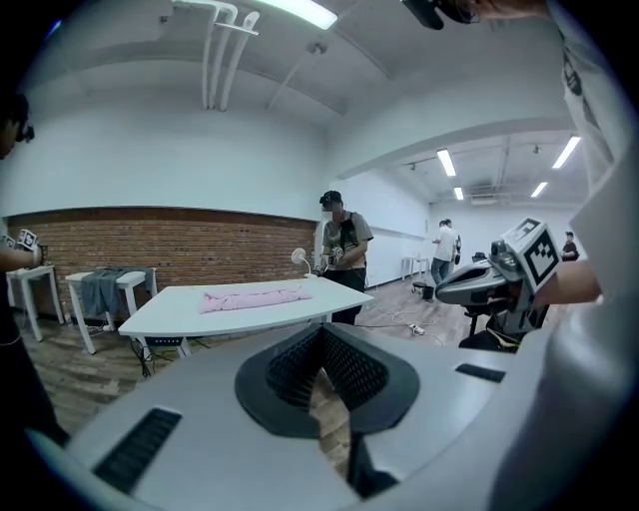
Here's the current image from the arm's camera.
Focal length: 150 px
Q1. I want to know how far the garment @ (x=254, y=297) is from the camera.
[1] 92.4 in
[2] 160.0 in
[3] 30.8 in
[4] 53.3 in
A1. [3] 30.8 in

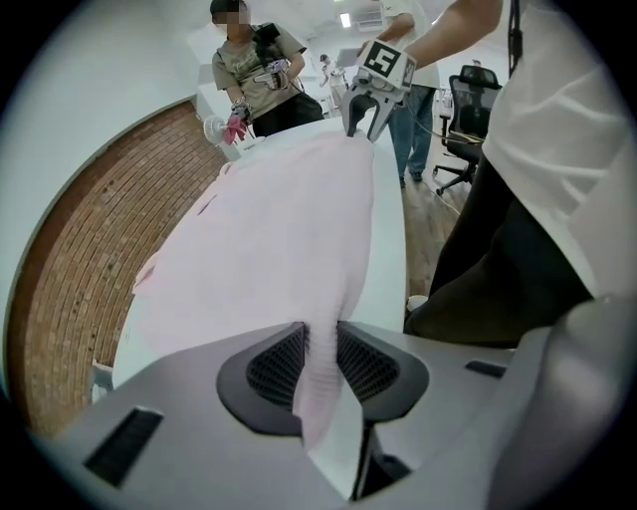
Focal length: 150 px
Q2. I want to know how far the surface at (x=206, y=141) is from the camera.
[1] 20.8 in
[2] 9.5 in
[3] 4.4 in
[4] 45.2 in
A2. [4] 45.2 in

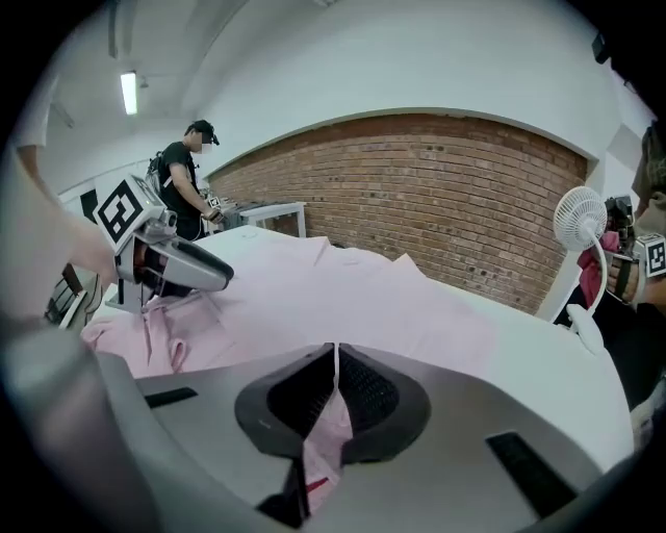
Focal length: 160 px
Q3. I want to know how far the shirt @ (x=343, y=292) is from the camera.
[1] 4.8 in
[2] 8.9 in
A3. [2] 8.9 in

